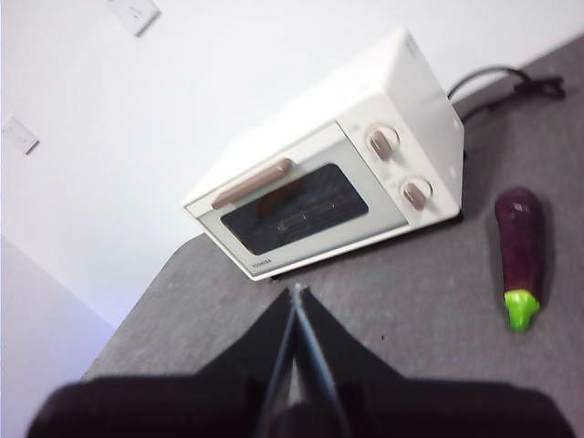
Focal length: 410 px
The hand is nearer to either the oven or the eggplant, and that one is the eggplant.
